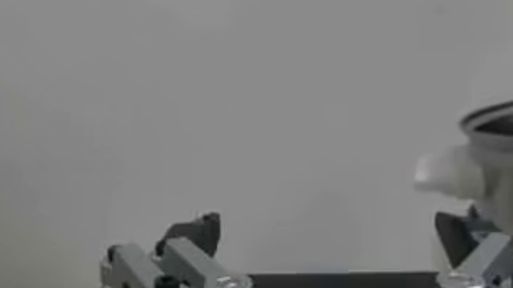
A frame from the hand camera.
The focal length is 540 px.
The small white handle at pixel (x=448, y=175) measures 4.3 cm across.
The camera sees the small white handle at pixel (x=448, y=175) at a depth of 34.8 cm.
